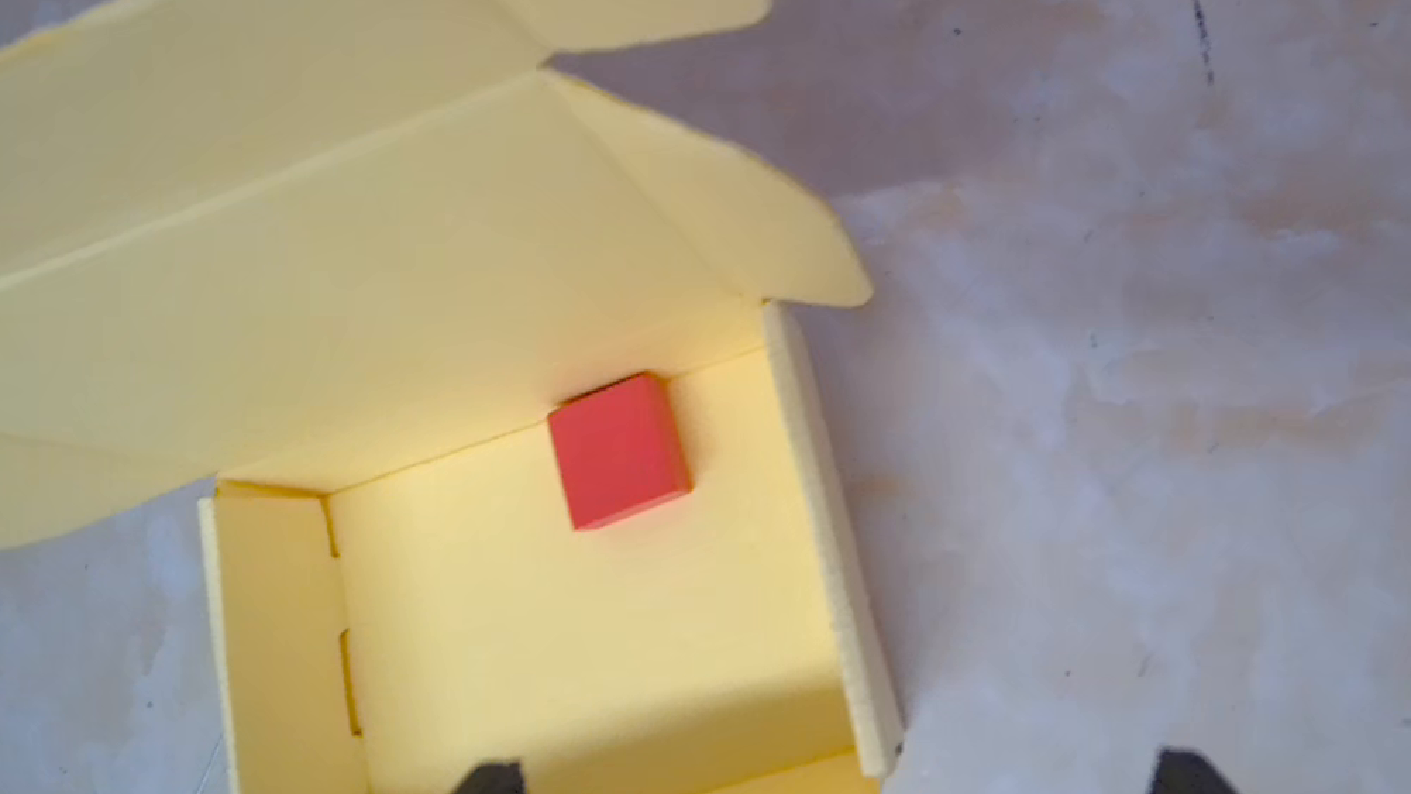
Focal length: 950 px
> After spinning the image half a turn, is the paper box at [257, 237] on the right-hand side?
yes
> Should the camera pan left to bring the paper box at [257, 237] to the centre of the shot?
yes
